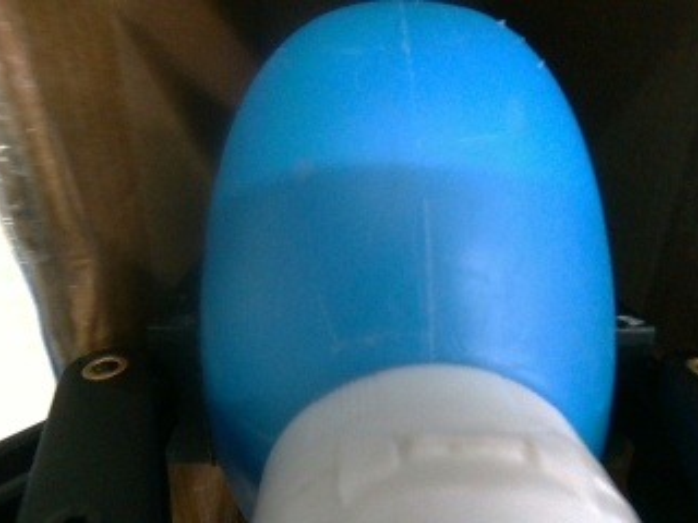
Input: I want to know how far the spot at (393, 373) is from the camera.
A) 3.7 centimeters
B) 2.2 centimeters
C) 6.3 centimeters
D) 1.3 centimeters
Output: C
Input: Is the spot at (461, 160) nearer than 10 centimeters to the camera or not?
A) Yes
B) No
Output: A
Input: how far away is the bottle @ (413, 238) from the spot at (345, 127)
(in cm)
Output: 1.9 centimeters.
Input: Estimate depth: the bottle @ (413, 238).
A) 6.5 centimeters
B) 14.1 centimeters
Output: A
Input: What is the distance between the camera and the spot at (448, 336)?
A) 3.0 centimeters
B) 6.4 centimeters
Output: B
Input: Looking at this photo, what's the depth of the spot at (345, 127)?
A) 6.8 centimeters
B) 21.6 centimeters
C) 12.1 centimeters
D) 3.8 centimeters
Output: A
